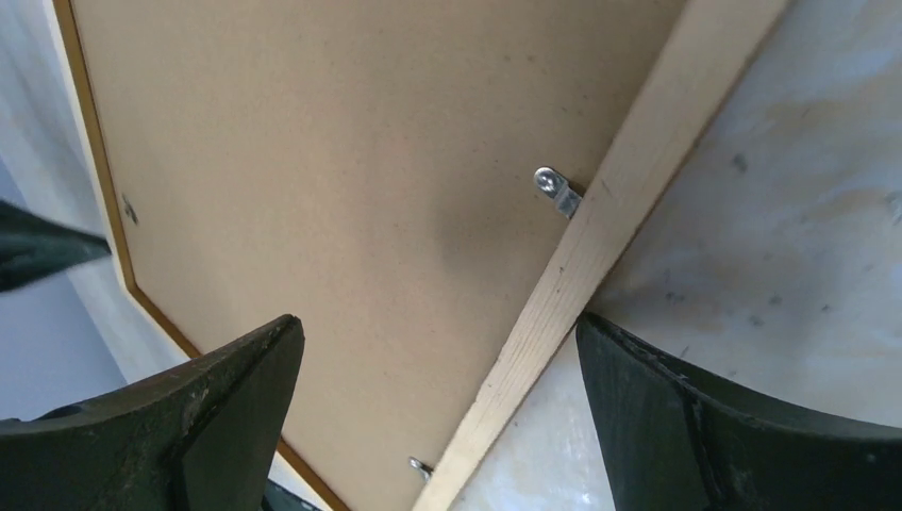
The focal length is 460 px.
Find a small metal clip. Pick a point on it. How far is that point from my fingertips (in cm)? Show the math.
Where the fingertips would meet: at (439, 322), depth ≈ 14.9 cm
Small metal clip: at (552, 183), depth ≈ 13.7 cm
Forward = object depth - fingertip depth = 13.7 - 14.9 = -1.2 cm
Right of the fingertips ≈ 3.4 cm
Down from the fingertips ≈ -4.3 cm
Distance = √(forward² + right² + down²) = √((-1.2)² + 3.4² + (-4.3)²) = 5.6 cm
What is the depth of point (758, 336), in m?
0.12
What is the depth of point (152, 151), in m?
0.29
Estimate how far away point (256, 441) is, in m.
0.11
